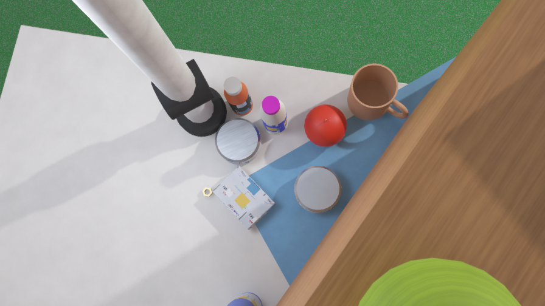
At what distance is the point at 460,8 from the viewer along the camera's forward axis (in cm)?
161.9

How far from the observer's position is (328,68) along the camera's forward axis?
1.615 metres

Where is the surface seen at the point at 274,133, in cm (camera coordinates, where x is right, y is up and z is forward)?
(0.4, 3.6, 95.7)

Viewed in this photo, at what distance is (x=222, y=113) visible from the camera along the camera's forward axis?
3.114ft

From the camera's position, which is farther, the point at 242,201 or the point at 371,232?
the point at 242,201

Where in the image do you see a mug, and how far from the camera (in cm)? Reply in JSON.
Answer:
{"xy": [374, 93], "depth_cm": 96.3}

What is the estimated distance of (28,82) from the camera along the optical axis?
1024mm

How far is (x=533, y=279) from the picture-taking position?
257mm

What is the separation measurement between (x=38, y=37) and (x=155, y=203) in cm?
43.2

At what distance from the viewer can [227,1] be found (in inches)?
66.19

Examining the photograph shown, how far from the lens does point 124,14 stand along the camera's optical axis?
51.5 cm

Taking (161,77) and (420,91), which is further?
(420,91)

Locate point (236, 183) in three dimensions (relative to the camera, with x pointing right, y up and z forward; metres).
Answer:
(-0.066, -0.055, 0.928)

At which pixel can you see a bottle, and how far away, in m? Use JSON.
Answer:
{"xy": [274, 115], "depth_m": 0.853}

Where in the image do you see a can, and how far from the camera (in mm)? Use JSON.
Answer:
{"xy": [238, 141], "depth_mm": 935}

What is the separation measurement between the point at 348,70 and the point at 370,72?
70.1 cm

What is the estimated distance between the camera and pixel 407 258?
26.3cm

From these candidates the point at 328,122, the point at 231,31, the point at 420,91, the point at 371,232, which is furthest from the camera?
the point at 231,31

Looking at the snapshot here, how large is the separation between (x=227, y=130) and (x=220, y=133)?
15mm

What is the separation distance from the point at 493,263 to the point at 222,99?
75.5cm
